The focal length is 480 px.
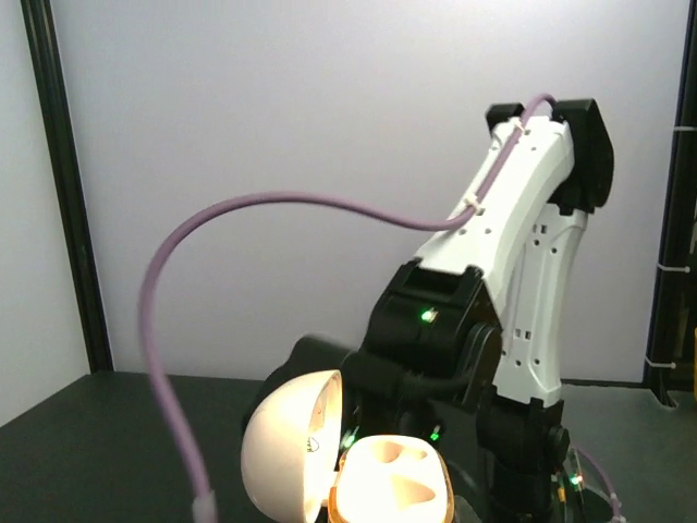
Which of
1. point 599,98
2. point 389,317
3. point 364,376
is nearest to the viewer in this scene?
point 364,376

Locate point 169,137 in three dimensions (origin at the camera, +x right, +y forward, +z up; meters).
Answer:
(-0.306, 0.843, 0.212)

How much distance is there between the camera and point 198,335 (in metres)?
0.925

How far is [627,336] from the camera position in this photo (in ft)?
2.441

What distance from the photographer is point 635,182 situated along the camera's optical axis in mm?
687

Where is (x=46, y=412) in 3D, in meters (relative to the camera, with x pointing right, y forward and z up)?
(-0.482, 0.794, -0.242)

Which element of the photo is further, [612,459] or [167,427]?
[167,427]

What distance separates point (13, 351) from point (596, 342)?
3.138ft

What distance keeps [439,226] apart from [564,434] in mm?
275

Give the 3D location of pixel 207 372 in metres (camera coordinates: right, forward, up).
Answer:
(-0.270, 0.941, -0.215)

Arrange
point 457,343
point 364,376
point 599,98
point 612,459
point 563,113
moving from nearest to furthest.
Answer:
point 364,376, point 457,343, point 563,113, point 612,459, point 599,98

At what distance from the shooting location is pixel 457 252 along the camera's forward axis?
316mm

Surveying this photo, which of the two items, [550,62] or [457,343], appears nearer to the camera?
[457,343]

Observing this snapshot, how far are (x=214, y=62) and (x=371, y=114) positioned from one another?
274 mm

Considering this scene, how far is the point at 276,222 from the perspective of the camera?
838 millimetres

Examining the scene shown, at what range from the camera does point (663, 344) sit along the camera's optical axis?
0.707m

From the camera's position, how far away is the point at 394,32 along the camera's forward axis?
28.33 inches

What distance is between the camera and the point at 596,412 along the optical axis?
680mm

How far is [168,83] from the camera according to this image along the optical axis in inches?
32.24

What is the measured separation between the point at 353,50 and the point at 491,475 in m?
0.640

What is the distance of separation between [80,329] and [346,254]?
539mm

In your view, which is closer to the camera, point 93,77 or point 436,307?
point 436,307

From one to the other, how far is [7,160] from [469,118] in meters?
0.727
